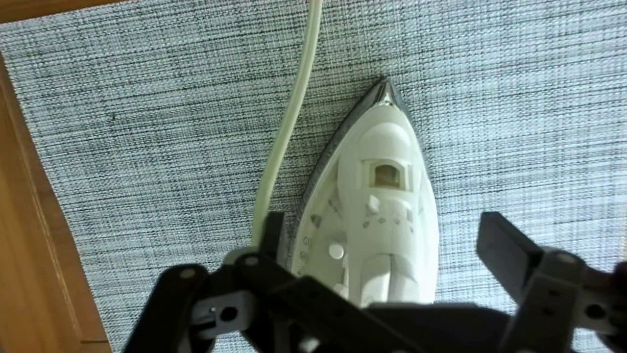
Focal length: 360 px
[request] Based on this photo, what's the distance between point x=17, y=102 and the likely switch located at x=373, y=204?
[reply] 28.6 centimeters
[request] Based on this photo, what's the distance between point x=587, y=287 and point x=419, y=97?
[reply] 18.0 centimeters
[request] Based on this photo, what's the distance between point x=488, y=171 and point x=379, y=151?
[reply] 11.5 centimeters
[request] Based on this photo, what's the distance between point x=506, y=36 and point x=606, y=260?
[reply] 19.8 centimeters
